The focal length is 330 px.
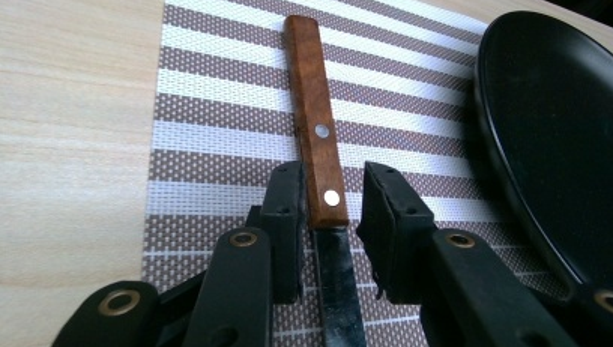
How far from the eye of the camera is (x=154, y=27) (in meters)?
0.128

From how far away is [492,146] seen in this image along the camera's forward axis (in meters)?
0.139

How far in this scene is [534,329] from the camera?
0.048 meters

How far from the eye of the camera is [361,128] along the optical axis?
0.148 m

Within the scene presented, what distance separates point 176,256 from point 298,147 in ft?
0.196

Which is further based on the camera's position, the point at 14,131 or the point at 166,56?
the point at 166,56

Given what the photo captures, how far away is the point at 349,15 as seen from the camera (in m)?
0.179

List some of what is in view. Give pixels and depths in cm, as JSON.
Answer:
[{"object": "mat", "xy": [214, 105], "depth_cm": 12.4}]

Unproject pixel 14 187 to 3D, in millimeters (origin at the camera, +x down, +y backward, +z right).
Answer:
(4, -90, -81)

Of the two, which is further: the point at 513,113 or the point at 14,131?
the point at 513,113

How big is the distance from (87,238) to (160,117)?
0.045m

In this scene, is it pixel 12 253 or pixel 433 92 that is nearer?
pixel 12 253

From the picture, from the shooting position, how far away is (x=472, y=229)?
0.488ft

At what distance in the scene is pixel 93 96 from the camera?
0.108 m

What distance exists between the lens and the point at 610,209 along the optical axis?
188mm

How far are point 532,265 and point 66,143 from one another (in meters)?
0.197

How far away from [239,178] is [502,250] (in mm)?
125

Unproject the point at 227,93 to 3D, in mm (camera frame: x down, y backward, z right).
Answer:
(-31, -128, -31)
